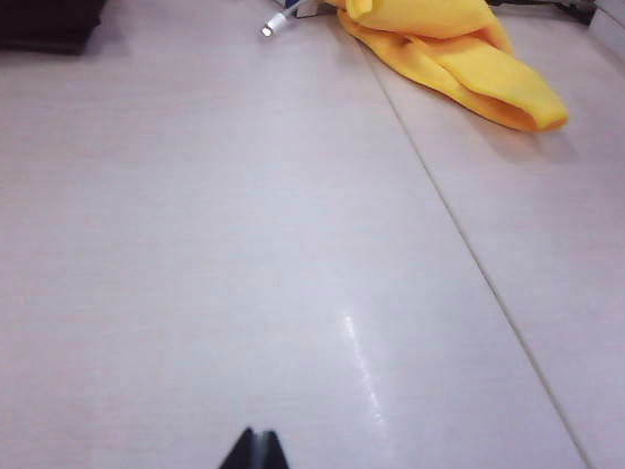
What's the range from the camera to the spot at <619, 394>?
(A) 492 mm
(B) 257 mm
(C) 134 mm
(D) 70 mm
(B)
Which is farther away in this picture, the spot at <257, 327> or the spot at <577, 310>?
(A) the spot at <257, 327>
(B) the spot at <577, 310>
(B)
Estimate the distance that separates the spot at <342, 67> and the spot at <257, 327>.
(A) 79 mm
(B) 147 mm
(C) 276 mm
(C)
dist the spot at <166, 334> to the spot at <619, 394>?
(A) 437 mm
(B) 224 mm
(B)
